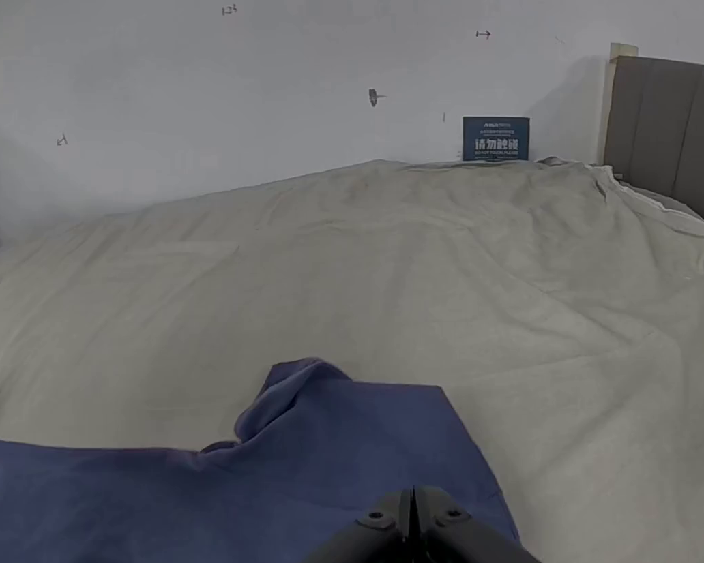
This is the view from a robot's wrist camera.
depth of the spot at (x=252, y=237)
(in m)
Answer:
0.628 m
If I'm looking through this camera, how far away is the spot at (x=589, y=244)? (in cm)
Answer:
46.0 cm
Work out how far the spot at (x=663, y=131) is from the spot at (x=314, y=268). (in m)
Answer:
0.676 m
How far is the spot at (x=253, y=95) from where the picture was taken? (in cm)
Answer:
91.1 cm
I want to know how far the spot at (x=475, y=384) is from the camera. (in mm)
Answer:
304 mm
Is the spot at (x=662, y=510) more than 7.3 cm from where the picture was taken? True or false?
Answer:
true
